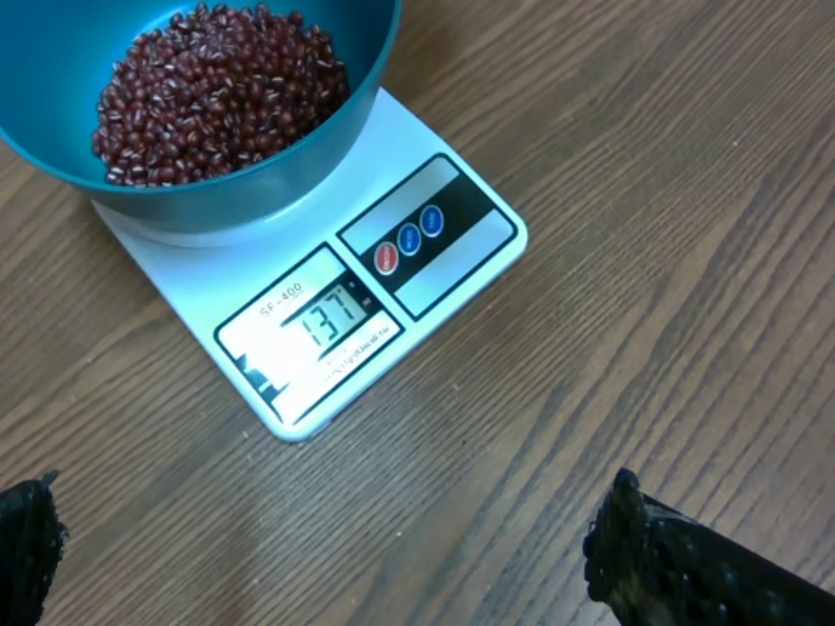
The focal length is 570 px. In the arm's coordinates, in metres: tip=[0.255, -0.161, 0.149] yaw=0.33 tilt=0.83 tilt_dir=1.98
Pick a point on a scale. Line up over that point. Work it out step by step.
Scale: at (308, 293)
Going straight down, the gripper lands at: (364, 525)
Gap right in the image ~ -0.024 m
Gap up in the image ~ 0.099 m
Image right, in the arm's axes = (cos(yaw), sin(yaw)) = (cos(0.33), sin(0.33)) = (0.946, 0.324)
Image up, in the arm's axes = (-sin(yaw), cos(yaw)) = (-0.324, 0.946)
Move = gap right * image right + gap up * image up = -0.024 * (0.946, 0.324) + 0.099 * (-0.324, 0.946) = (-0.055, 0.086) m
Goal = tip + move = (0.255, -0.161) + (-0.055, 0.086) = (0.200, -0.075) m
Length of the move = sqrt((-0.055)**2 + 0.086**2) = 0.102 m
Lined up already (within 0.02 m)? 0.102 >= 0.02, so no
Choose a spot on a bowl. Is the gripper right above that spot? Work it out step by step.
Bowl: at (49, 44)
Going straight down, the gripper lands at: (364, 525)
Gap right in the image ~ -0.138 m
Gap up in the image ~ 0.199 m
Image right, in the arm's axes = (cos(yaw), sin(yaw)) = (cos(0.33), sin(0.33)) = (0.946, 0.324)
Image up, in the arm's axes = (-sin(yaw), cos(yaw)) = (-0.324, 0.946)
Move = gap right * image right + gap up * image up = -0.138 * (0.946, 0.324) + 0.199 * (-0.324, 0.946) = (-0.195, 0.144) m
Goal = tip + move = (0.255, -0.161) + (-0.195, 0.144) = (0.060, -0.017) m
Length of the move = sqrt((-0.195)**2 + 0.144**2) = 0.242 m
Lined up (within 0.02 m)? 0.242 >= 0.02, so no
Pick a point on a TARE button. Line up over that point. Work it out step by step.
TARE button: at (387, 259)
Going straight down, the gripper lands at: (364, 525)
Gap right in the image ~ 0.012 m
Gap up in the image ~ 0.115 m
Image right, in the arm's axes = (cos(yaw), sin(yaw)) = (cos(0.33), sin(0.33)) = (0.946, 0.324)
Image up, in the arm's axes = (-sin(yaw), cos(yaw)) = (-0.324, 0.946)
Move = gap right * image right + gap up * image up = 0.012 * (0.946, 0.324) + 0.115 * (-0.324, 0.946) = (-0.026, 0.113) m
Goal = tip + move = (0.255, -0.161) + (-0.026, 0.113) = (0.229, -0.048) m
Length of the move = sqrt((-0.026)**2 + 0.113**2) = 0.116 m
Lined up already (within 0.02 m)? 0.116 >= 0.02, so no
